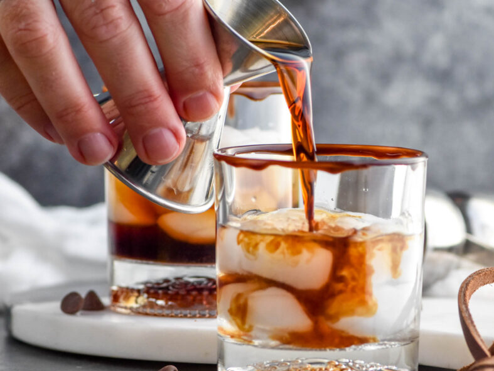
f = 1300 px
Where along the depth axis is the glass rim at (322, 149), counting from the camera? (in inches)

It's roughly 21.2 inches from the lens.

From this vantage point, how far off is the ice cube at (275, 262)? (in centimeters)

About 49.4 centimeters.

